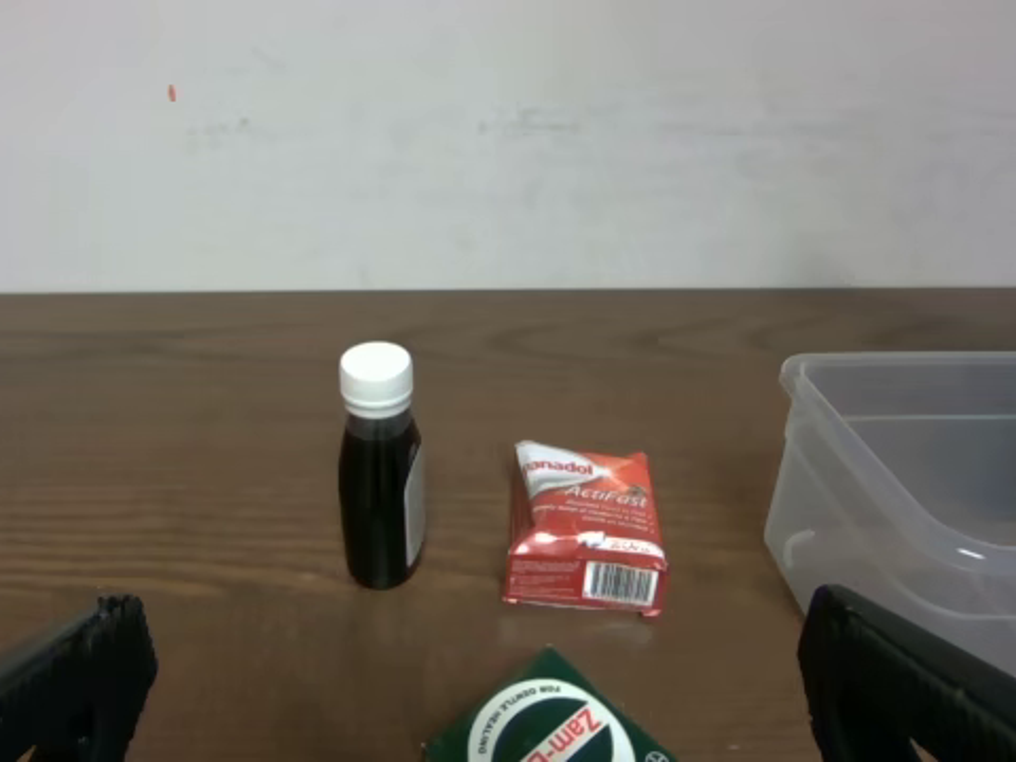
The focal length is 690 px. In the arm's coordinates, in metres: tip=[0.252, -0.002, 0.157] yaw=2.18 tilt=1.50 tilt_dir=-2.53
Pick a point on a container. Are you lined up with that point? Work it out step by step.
Container: pixel (998, 589)
Going straight down, the gripper lands: below the picture
Offset right in the picture ≈ 0.171 m
Offset up in the picture ≈ 0.086 m
Picture right, in the arm's axes = (cos(yaw), sin(yaw)) = (cos(2.18), sin(2.18)) = (-0.572, 0.820)
Picture up, in the arm's axes = (-sin(yaw), cos(yaw)) = (-0.820, -0.572)
Move = offset right × picture right + offset up × picture up = 0.171 × (-0.572, 0.820) + 0.086 × (-0.820, -0.572) = (-0.168, 0.091) m
Goal = tip + move = (0.252, -0.002) + (-0.168, 0.091) = (0.084, 0.089) m
Length of the move = √((-0.168)² + 0.091²) = 0.191 m
Lined up (within 0.02 m)? 0.191 ≥ 0.02, so no
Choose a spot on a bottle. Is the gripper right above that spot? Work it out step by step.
Bottle: pixel (382, 443)
Going straight down, the gripper lands: below the picture
Offset right in the picture ≈ -0.028 m
Offset up in the picture ≈ 0.167 m
Picture right, in the arm's axes = (cos(yaw), sin(yaw)) = (cos(2.18), sin(2.18)) = (-0.572, 0.820)
Picture up, in the arm's axes = (-sin(yaw), cos(yaw)) = (-0.820, -0.572)
Move = offset right × picture right + offset up × picture up = -0.028 × (-0.572, 0.820) + 0.167 × (-0.820, -0.572) = (-0.121, -0.118) m
Goal = tip + move = (0.252, -0.002) + (-0.121, -0.118) = (0.131, -0.120) m
Length of the move = √((-0.121)² + (-0.118)²) = 0.169 m
Lined up (within 0.02 m)? 0.169 ≥ 0.02, so no
